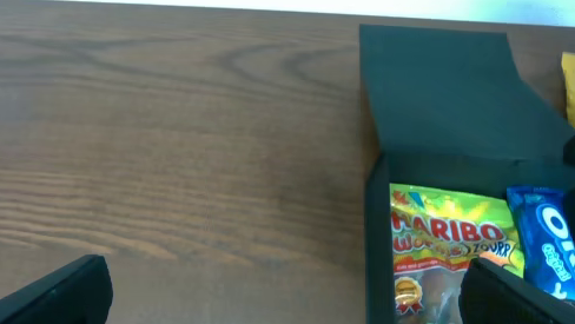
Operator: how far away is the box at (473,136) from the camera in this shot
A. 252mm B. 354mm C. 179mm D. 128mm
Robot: B
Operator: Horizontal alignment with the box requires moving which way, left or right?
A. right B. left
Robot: A
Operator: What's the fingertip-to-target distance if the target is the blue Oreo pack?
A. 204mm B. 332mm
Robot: B
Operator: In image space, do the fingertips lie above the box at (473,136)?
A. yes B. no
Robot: B
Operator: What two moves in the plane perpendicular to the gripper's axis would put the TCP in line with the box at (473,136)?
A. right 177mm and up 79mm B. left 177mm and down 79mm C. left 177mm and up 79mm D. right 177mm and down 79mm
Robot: D
